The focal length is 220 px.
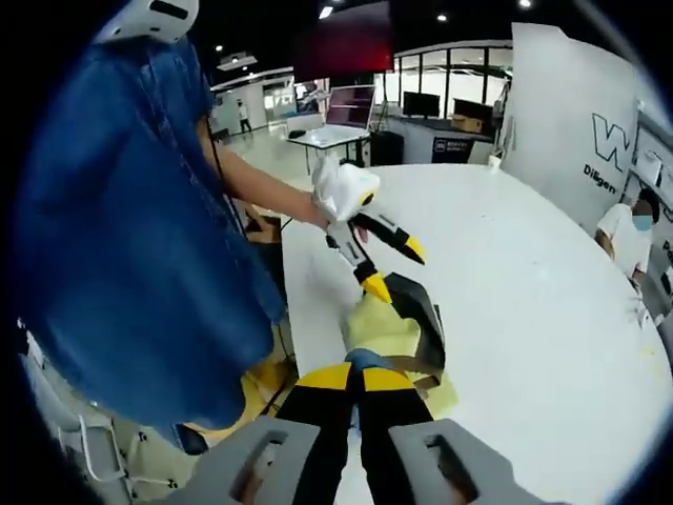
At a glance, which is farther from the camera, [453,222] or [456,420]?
[453,222]

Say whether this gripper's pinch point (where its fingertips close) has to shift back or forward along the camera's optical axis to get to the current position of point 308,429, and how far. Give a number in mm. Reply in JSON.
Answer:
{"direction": "back", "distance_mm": 78}

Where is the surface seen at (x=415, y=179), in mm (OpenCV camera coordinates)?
(264, -319, 800)

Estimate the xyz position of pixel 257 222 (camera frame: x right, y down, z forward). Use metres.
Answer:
(-0.426, -0.180, 0.967)

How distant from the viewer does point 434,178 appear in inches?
32.16

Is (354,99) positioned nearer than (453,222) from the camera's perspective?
No

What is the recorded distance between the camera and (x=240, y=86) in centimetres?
394.0

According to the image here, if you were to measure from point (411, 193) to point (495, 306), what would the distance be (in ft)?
1.572

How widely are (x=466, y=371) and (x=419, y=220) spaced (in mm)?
414

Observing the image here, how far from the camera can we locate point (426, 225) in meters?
0.563

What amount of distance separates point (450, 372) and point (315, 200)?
323 mm

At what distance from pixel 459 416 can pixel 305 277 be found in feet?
1.226

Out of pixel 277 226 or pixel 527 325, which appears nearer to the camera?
pixel 527 325

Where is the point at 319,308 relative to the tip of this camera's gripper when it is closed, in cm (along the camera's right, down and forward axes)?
(-6.3, 2.9, 25.8)

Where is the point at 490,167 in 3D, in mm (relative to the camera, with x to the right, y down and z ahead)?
(766, -503, 943)

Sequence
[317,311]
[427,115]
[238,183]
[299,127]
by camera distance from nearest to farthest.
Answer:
[238,183] < [317,311] < [427,115] < [299,127]

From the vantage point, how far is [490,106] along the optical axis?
2304 millimetres

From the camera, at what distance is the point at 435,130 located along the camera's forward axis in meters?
1.956

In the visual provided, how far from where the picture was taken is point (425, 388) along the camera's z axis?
0.260 metres

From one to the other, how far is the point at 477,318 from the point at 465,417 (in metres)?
0.183

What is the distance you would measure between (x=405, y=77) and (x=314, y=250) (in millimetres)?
5880

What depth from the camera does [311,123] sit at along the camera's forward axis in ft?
13.354

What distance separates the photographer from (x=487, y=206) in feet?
2.132

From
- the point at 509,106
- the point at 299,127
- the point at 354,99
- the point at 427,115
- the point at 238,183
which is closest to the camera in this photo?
the point at 238,183

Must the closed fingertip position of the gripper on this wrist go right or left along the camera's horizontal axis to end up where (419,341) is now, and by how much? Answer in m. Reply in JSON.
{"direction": "right", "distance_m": 0.086}

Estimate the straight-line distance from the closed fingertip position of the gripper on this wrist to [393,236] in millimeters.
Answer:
236

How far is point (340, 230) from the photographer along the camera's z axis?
0.980ft
